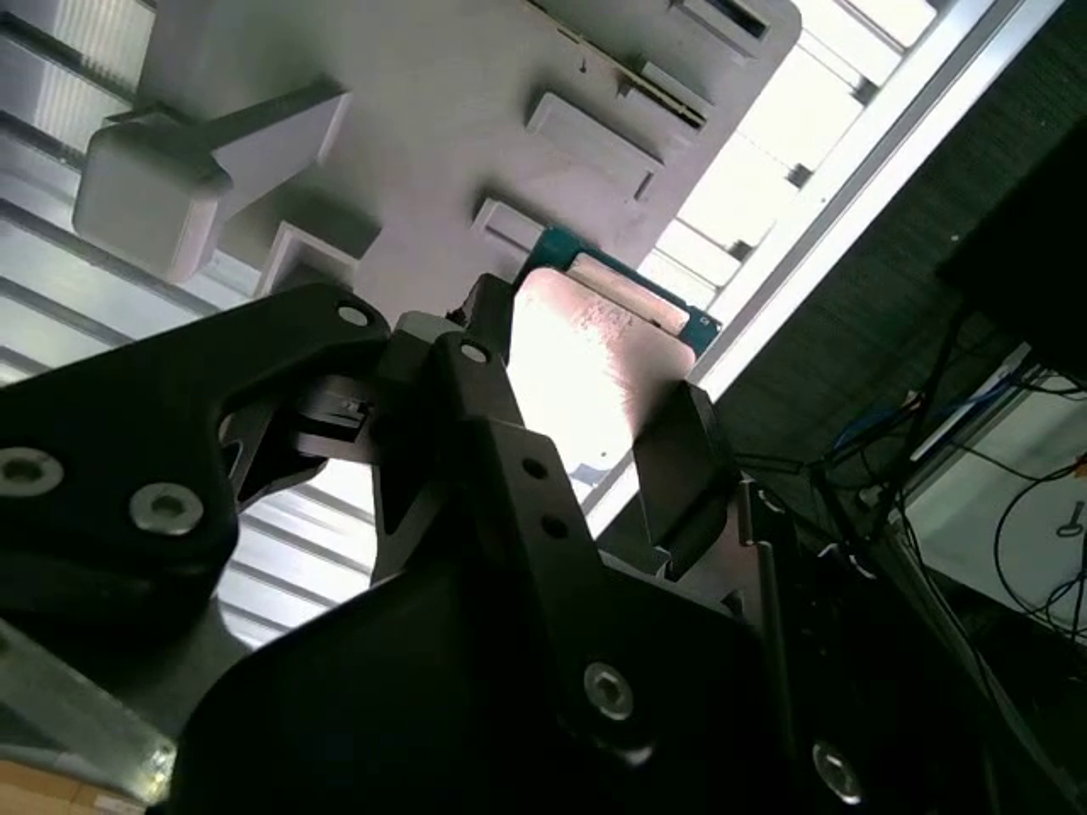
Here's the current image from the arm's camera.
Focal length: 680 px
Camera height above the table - 29.5cm.
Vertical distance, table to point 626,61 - 0.0cm.
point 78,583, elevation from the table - 25.4cm.
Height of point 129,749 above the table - 26.2cm.
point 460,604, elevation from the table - 24.4cm.
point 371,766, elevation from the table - 26.4cm.
